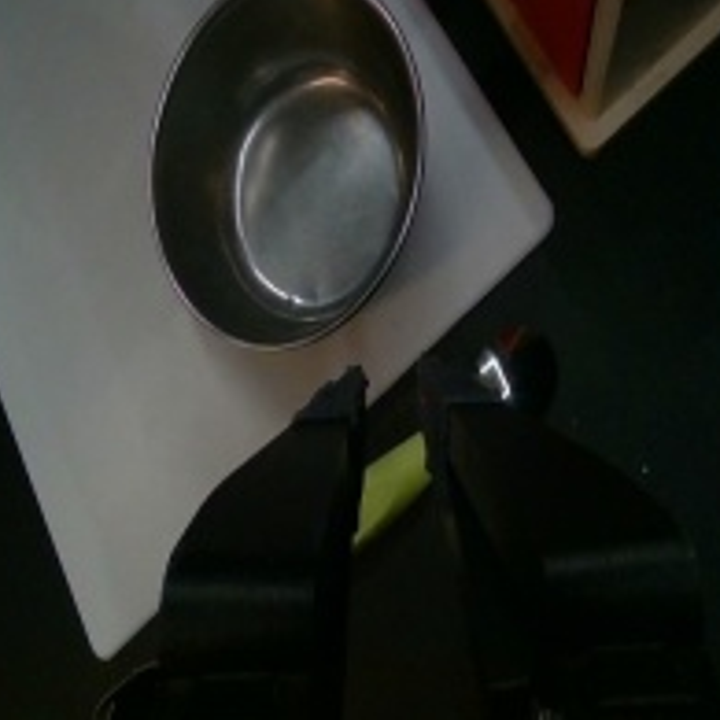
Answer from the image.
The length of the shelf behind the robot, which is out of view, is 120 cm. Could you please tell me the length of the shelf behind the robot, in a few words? 120 cm
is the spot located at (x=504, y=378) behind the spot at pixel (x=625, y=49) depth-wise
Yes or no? yes
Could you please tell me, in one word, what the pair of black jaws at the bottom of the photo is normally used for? Gripping
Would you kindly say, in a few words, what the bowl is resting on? On a white board
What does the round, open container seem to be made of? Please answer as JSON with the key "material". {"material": "metal"}
